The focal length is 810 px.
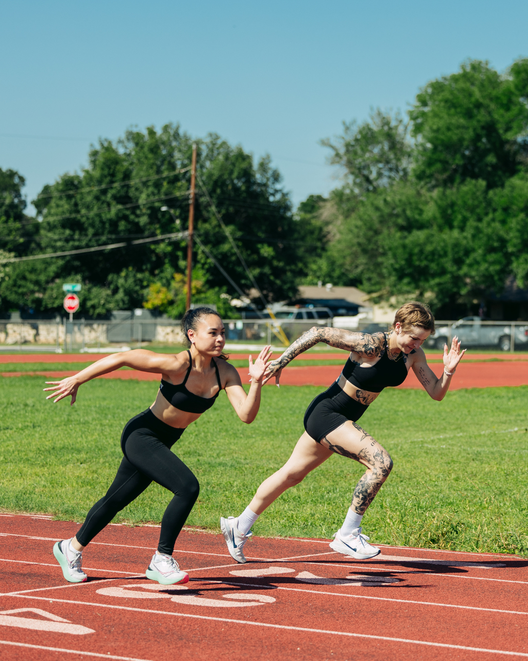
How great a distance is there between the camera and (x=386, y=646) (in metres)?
4.49

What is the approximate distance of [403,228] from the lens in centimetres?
5399

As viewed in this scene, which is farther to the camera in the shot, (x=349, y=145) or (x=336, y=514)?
(x=349, y=145)

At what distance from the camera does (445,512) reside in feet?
27.4

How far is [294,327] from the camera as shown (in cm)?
4699

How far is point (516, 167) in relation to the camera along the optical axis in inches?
2008

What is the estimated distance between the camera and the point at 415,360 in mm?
6386

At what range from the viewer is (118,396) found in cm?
2076

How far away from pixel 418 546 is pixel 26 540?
11.6 ft

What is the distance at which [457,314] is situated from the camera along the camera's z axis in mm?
60366

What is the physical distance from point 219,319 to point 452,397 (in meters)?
17.1

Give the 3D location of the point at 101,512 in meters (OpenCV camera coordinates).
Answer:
(-1.14, 1.27, 5.69)

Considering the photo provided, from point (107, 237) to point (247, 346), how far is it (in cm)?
2366

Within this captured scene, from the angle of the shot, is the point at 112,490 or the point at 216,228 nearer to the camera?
the point at 112,490

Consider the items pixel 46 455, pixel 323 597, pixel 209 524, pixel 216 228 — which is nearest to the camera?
pixel 323 597

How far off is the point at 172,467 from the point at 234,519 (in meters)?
1.06

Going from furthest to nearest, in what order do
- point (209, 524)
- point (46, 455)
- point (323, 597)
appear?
point (46, 455), point (209, 524), point (323, 597)

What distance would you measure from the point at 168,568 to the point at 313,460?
1457 millimetres

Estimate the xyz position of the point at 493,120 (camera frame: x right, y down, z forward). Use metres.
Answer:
(14.20, -12.99, 50.13)

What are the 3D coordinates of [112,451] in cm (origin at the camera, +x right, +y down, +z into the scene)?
(-232, 185, 1247)

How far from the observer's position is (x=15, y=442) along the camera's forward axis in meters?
13.2

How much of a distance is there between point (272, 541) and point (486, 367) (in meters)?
27.7

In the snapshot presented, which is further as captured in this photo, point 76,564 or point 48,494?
point 48,494
